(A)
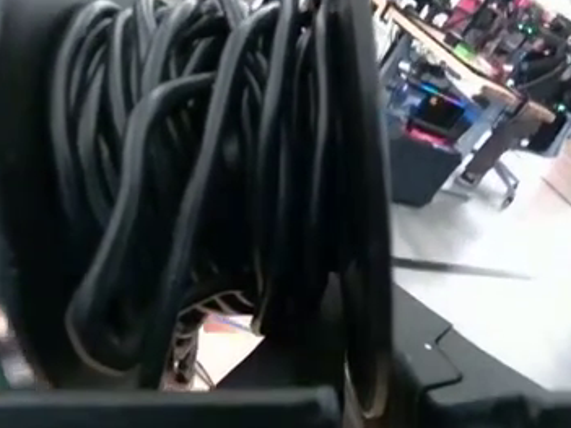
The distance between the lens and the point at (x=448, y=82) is 130 inches.
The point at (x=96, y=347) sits 3 inches from the camera.
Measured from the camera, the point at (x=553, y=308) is 114 inches away.
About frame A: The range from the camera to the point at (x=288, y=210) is 3 inches.
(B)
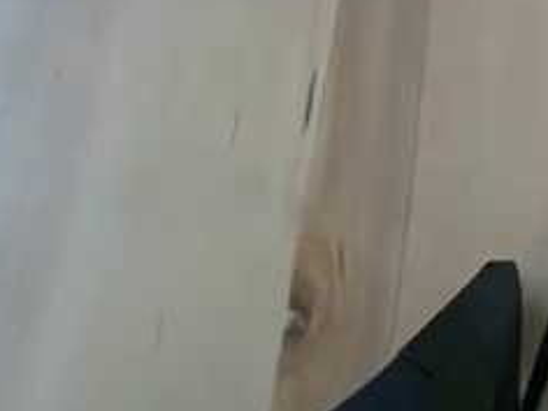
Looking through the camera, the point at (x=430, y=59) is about 5 inches away.
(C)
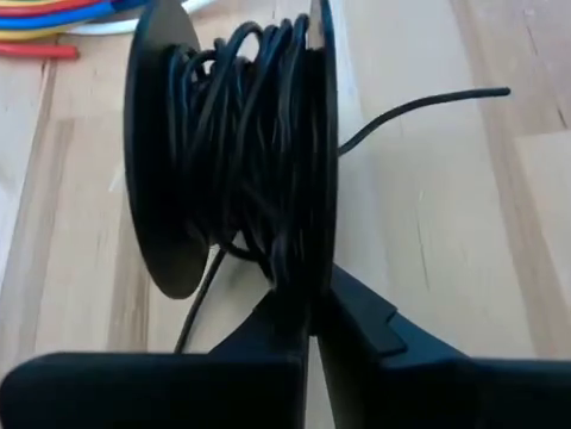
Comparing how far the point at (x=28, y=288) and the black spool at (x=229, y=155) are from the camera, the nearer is the black spool at (x=229, y=155).
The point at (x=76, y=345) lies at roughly 5 inches from the camera.
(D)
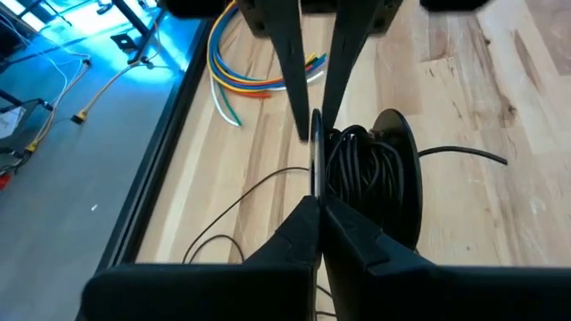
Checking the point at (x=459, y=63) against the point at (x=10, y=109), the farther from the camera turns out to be the point at (x=10, y=109).
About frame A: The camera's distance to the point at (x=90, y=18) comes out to 4 inches.
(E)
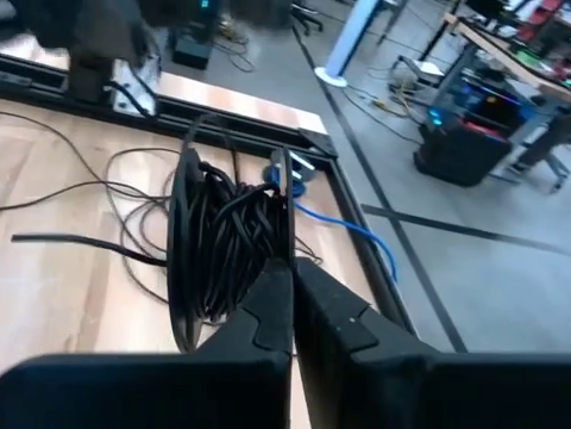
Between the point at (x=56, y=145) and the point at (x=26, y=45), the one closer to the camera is the point at (x=56, y=145).
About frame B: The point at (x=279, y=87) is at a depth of 5 inches.
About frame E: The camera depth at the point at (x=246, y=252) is 5 inches.
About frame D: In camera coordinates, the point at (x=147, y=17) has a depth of 111 inches.
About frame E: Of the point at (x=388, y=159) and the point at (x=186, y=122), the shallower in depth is the point at (x=186, y=122).
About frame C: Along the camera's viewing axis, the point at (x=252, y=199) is 3 inches out.
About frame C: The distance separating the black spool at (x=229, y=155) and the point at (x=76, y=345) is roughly 3 inches.
